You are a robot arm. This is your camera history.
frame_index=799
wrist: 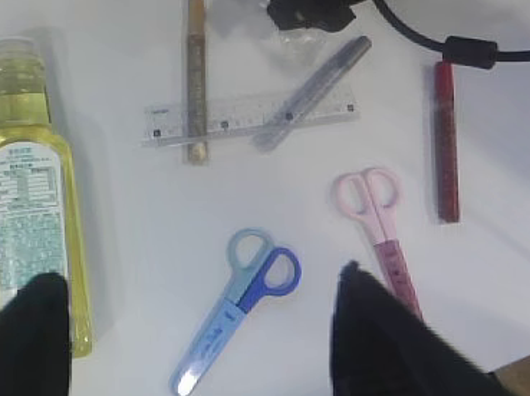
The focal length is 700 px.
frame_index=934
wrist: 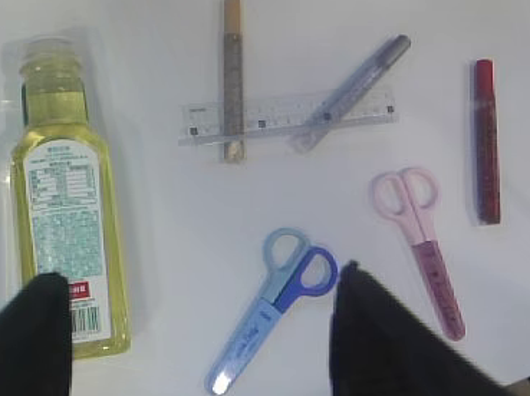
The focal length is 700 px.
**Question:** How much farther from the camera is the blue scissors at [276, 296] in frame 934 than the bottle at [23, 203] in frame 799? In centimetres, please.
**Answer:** 6.6 centimeters.

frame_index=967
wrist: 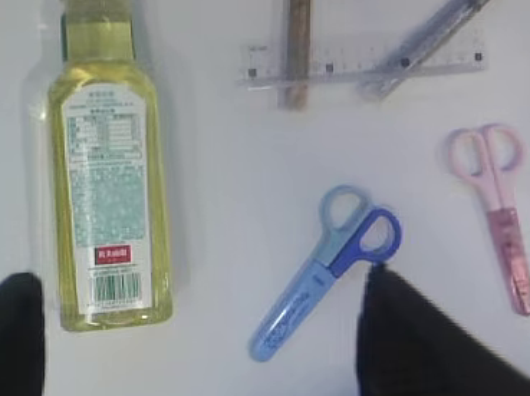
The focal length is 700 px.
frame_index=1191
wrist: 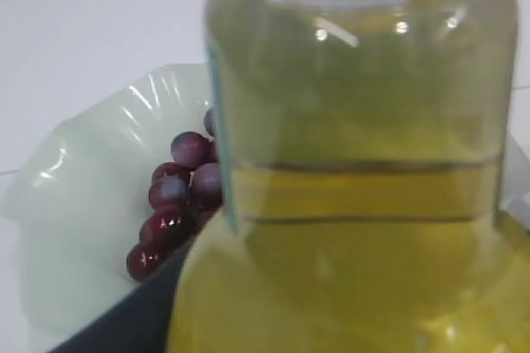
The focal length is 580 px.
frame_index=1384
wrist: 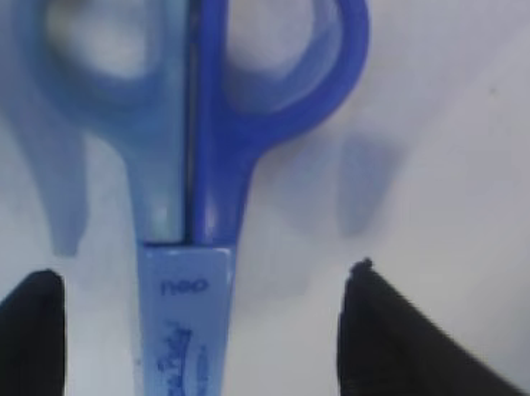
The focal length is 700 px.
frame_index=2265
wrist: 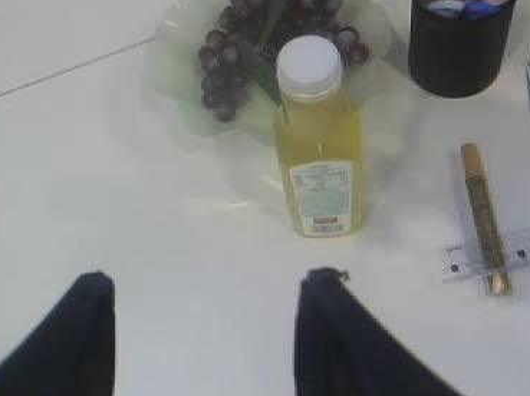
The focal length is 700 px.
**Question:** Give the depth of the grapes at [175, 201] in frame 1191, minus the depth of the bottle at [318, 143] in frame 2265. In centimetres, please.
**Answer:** -20.6 centimeters.

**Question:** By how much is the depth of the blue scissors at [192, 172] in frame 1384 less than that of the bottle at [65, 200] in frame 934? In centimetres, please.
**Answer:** 29.7 centimeters.

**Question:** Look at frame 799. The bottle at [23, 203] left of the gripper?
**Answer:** Yes.

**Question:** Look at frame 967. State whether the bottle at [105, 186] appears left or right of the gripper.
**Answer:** Left.

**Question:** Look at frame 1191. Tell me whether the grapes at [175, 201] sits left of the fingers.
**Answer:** Yes.

